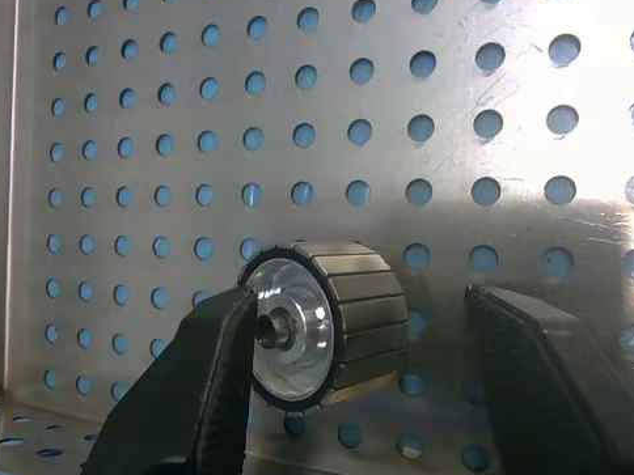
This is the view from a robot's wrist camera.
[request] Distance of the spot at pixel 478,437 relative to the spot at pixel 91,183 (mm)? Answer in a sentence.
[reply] Between the spot at pixel 91,183 and the spot at pixel 478,437, the distance is 131 mm.
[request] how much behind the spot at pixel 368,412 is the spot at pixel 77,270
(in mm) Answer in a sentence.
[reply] The extra depth of the spot at pixel 77,270 over the spot at pixel 368,412 is 39 mm.
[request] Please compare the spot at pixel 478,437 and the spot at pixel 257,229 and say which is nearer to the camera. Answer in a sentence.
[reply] Out of the spot at pixel 478,437 and the spot at pixel 257,229, closest to the camera is the spot at pixel 478,437.
